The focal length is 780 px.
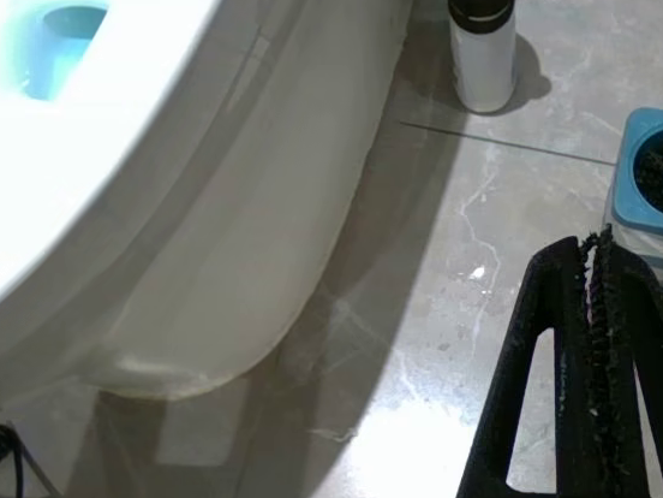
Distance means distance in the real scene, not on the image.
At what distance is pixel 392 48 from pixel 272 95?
32.3 centimetres

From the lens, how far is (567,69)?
0.791 meters

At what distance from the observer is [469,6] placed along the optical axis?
64.7 cm

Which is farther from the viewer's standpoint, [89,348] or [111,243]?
[89,348]

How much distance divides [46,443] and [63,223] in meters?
0.481

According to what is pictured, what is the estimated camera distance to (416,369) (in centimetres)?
70.1

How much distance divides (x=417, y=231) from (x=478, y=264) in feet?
0.221

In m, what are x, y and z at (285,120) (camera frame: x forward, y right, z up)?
(0.651, -0.033, 0.101)

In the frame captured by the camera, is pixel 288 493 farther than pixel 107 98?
Yes

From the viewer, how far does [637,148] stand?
0.554 metres

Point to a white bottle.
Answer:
(478,1)

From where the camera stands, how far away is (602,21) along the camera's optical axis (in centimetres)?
80.9

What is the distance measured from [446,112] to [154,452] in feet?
1.389

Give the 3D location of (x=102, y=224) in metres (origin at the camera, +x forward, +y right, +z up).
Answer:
(0.360, -0.094, 0.009)

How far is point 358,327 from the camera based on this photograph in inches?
28.56

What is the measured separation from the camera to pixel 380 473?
674 millimetres

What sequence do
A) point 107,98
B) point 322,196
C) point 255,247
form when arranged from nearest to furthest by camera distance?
point 107,98 → point 255,247 → point 322,196

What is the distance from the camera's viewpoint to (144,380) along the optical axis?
0.687 meters
